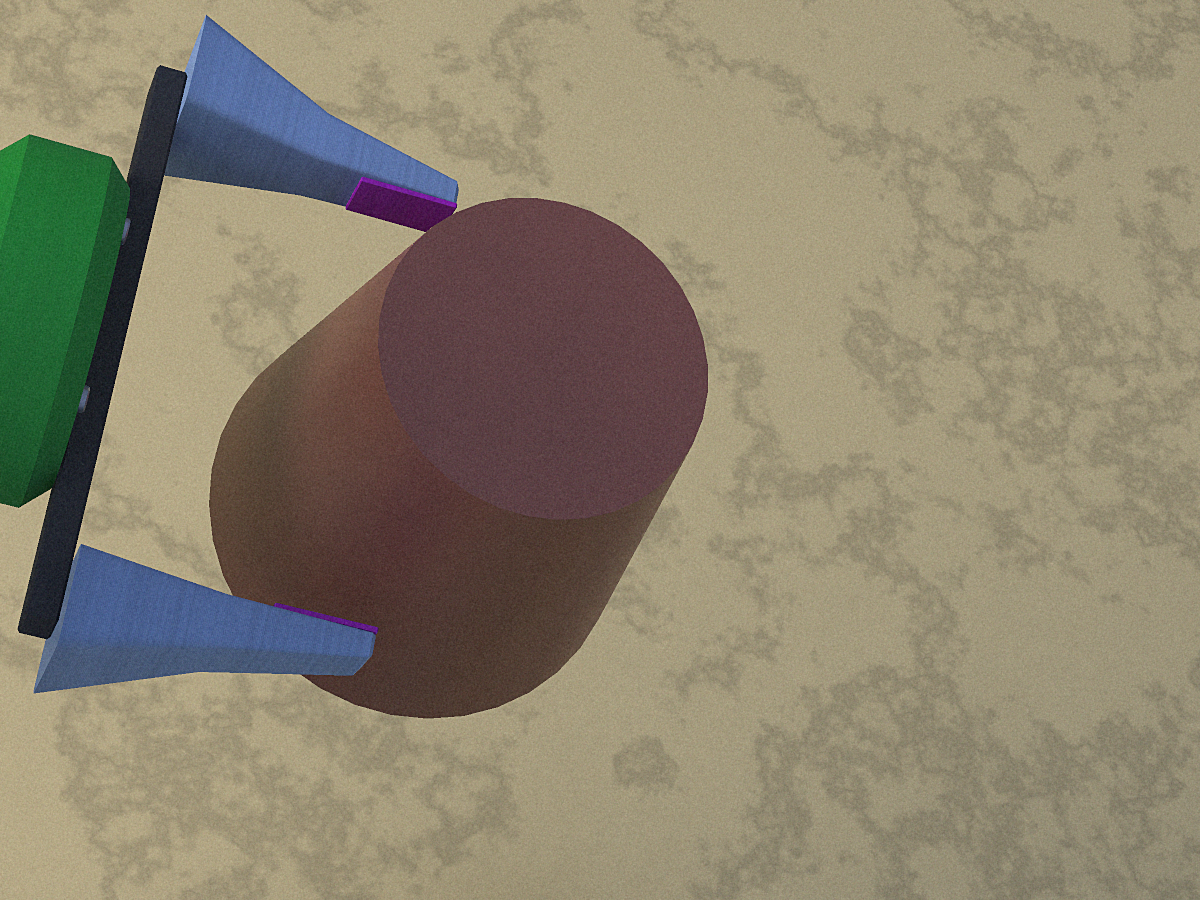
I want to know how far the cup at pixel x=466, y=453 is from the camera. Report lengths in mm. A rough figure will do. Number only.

451

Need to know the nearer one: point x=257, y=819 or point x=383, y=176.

point x=383, y=176

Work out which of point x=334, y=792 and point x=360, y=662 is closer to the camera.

point x=360, y=662

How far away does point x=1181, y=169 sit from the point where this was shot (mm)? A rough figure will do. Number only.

1029

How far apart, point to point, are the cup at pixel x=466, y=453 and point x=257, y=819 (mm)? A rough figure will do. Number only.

357

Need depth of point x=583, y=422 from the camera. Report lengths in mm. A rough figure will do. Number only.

460

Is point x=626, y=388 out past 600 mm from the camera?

No

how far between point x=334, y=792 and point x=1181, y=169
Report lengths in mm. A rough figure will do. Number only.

443

